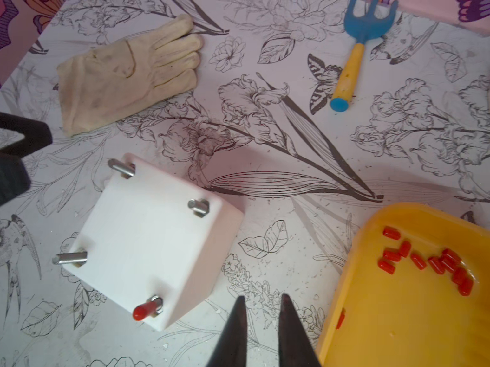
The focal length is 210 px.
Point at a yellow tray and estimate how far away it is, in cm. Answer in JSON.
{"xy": [417, 331], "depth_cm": 23.9}
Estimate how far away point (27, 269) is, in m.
0.303
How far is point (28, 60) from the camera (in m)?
0.388
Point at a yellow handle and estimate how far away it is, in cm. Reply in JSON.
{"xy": [346, 86], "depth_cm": 28.7}
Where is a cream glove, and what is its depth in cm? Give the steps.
Position in the image: (115, 80)
Endpoints: (60, 102), (200, 48)
Size in the image = sqrt((200 - 60)**2 + (102 - 48)**2) = 150 px
Real size ~ 24.1 cm
Distance = focal length * real size / size in the image = 210 * 24.1 / 150 = 33.7 cm
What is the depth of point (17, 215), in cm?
32.2
